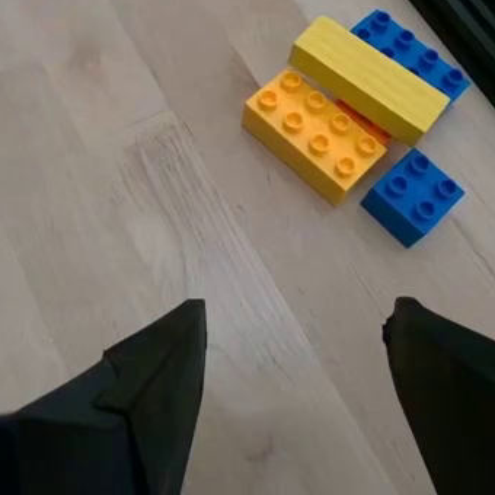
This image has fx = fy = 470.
[request] Estimate the left/right move needed to align the gripper with the blue block seen at column 412, row 197.
1. 62 millimetres right
2. 62 millimetres left
[reply] 1.
[request] Which direction, left or right, aligns the end effector with the yellow brick seen at column 347, row 66?
1. right
2. left
[reply] 1.
[request] Tell me whether the jaws would still fall short of the yellow brick seen at column 347, row 66 once pushed 300 millimetres along their axis.
1. Yes
2. No
[reply] 2.
